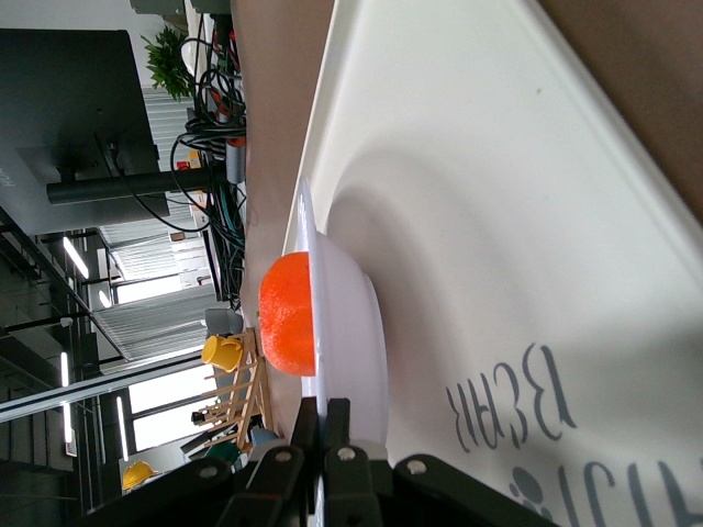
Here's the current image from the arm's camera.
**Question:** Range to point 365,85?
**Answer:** 21.6 cm

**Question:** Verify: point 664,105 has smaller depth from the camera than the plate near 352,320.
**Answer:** yep

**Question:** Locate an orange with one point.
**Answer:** 288,313

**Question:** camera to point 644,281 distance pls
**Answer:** 10.0 cm

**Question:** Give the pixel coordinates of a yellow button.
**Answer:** I don't see the yellow button anywhere in the frame.

